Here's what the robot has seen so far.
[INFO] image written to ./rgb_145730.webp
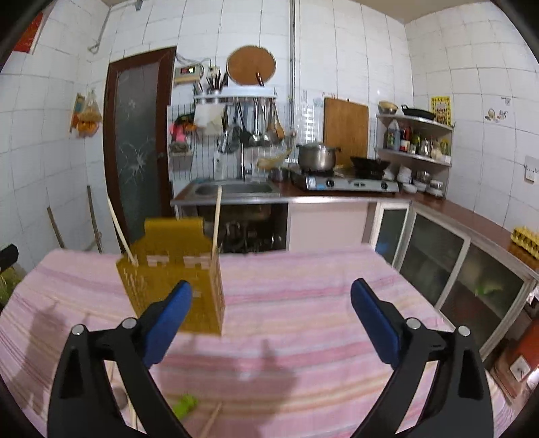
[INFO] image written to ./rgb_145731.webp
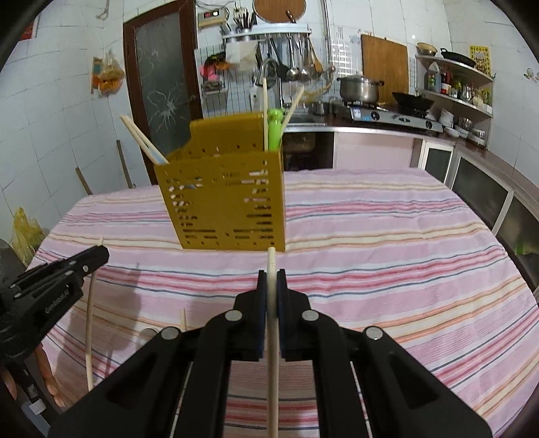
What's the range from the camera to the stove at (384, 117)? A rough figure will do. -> Approximately 0.9m.
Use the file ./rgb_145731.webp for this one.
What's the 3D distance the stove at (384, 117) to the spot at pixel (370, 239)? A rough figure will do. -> Looks like 1.0m.
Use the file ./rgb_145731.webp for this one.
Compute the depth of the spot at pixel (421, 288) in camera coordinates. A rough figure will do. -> 0.2m or so.
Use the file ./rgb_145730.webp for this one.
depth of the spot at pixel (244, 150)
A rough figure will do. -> It's about 1.4m away.
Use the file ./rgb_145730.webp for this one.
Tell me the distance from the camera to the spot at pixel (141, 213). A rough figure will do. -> I'd say 1.5m.
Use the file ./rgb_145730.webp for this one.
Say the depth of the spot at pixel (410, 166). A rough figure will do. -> About 1.6m.
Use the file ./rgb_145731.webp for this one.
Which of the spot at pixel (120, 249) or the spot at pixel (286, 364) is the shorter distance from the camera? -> The closer one is the spot at pixel (286, 364).
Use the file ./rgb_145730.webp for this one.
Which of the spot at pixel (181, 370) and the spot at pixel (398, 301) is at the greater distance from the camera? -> That would be the spot at pixel (398, 301).
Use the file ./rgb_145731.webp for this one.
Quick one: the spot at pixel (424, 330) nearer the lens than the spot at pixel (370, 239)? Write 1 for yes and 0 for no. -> 1
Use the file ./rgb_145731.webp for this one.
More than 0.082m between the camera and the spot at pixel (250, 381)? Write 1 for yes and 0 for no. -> 1
